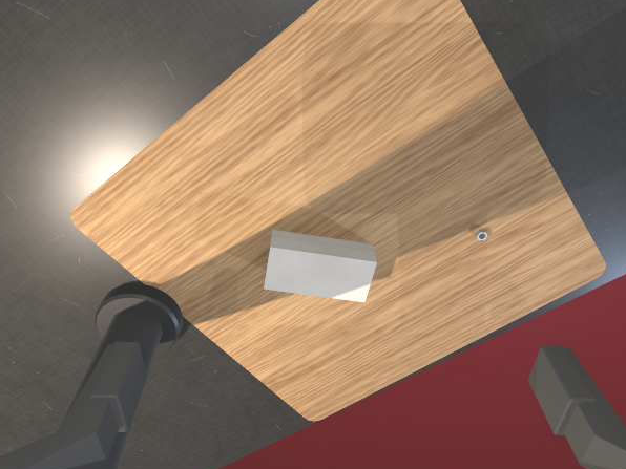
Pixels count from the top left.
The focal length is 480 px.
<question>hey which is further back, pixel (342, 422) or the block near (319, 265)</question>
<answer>Pixel (342, 422).</answer>
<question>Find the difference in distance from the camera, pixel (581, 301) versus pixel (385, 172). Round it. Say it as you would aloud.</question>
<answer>One hundred eighteen centimetres.</answer>
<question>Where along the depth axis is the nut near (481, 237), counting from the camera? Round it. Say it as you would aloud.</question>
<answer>Forty-nine centimetres.</answer>
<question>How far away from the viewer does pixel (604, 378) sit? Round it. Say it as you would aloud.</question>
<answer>One hundred eighty-three centimetres.</answer>
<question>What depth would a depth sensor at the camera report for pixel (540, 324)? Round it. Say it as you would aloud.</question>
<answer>One hundred sixty-eight centimetres.</answer>
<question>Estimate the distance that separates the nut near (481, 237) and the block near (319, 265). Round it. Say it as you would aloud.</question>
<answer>Seventeen centimetres.</answer>
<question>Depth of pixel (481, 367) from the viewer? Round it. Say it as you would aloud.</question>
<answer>One hundred seventy-nine centimetres.</answer>
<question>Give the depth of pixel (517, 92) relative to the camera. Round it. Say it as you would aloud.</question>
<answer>Forty-one centimetres.</answer>
